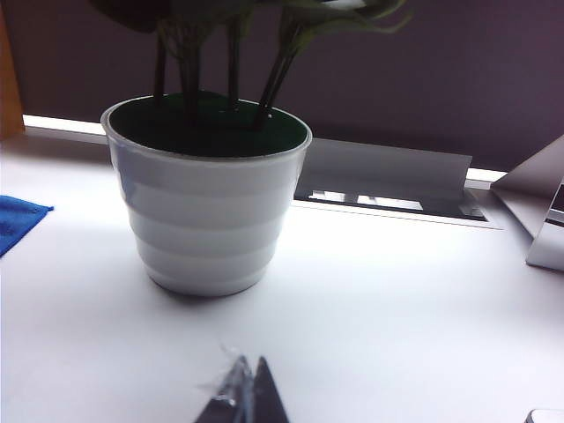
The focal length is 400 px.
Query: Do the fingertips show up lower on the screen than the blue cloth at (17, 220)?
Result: yes
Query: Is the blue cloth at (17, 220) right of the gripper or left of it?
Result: left
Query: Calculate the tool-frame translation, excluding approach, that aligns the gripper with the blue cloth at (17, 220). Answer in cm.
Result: left 26.9 centimetres, down 12.5 centimetres
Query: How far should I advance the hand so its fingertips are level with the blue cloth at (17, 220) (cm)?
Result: 28.4 centimetres
